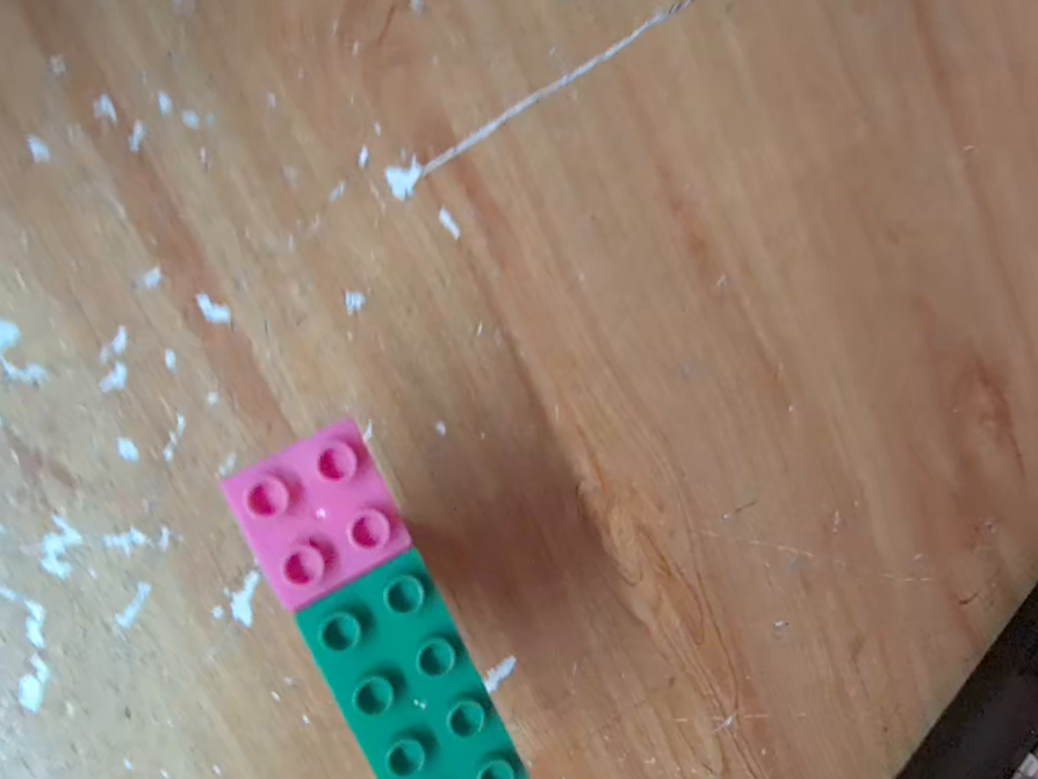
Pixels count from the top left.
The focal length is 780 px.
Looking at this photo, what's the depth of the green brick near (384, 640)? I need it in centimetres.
18.4

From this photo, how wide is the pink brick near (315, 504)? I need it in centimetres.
3.2

